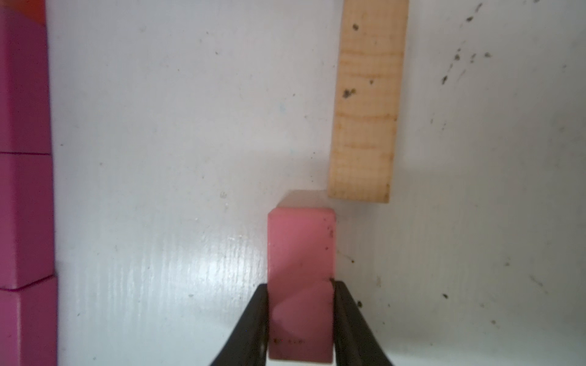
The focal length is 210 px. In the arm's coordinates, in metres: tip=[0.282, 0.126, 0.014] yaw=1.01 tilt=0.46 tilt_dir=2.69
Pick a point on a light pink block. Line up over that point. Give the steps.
Light pink block: at (301, 247)
Spot straight below the gripper: (297, 297)
Gap right in the image ≈ 0.002 m
Gap up in the image ≈ 0.025 m
Image right, in the arm's axes = (cos(yaw), sin(yaw)) = (cos(1.01), sin(1.01)) = (0.532, 0.847)
Image up, in the arm's axes = (-sin(yaw), cos(yaw)) = (-0.847, 0.532)
Move = gap right * image right + gap up * image up = 0.002 * (0.532, 0.847) + 0.025 * (-0.847, 0.532) = (-0.020, 0.015) m
New position = tip + move = (0.282, 0.126) + (-0.020, 0.015) = (0.262, 0.141) m
Length of the move = sqrt((-0.020)^2 + 0.015^2) = 0.025 m
Lined up to begin with (within 0.02 m)? 0.025 >= 0.02, so no
